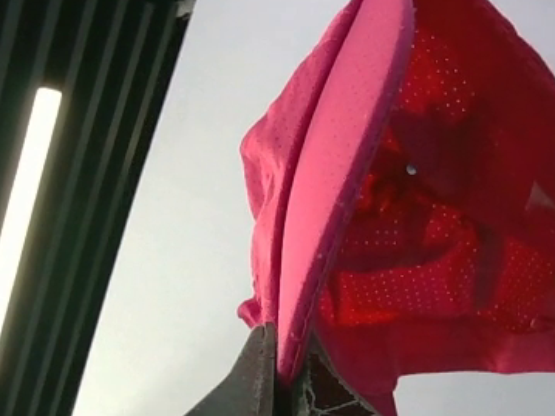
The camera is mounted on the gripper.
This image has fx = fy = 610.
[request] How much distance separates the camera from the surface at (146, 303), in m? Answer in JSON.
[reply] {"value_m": 0.98}
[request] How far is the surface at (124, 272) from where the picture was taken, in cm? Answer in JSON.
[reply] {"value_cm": 101}
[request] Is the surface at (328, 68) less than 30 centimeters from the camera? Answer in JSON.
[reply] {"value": true}
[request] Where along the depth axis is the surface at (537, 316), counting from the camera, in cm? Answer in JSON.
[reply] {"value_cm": 24}
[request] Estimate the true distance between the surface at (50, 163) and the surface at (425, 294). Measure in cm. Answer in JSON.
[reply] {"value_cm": 274}
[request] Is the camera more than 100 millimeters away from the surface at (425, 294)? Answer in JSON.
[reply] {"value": true}
